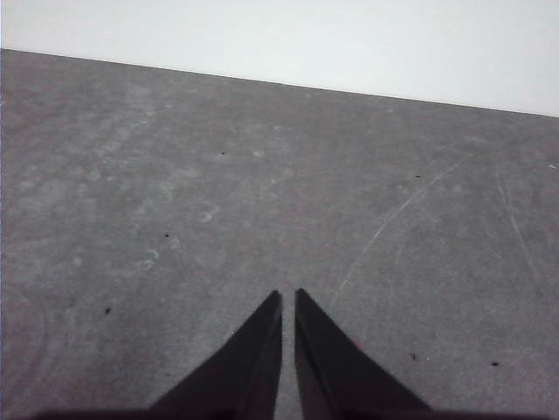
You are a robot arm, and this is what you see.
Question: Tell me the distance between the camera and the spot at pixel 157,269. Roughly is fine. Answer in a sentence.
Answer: It's about 29 cm away.

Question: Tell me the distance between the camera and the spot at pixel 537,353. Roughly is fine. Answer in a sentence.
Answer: It's about 27 cm away.

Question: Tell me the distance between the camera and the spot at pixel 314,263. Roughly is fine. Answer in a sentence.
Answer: It's about 31 cm away.

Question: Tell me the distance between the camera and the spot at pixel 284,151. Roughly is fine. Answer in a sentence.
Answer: It's about 48 cm away.

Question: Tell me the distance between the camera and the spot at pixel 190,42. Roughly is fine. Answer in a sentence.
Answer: It's about 67 cm away.

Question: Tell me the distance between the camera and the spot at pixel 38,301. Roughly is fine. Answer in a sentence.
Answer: It's about 25 cm away.

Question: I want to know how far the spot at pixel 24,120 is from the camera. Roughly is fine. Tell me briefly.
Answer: Roughly 47 cm.

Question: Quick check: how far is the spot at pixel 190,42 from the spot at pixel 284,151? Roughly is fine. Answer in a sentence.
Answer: I'd say 32 cm.

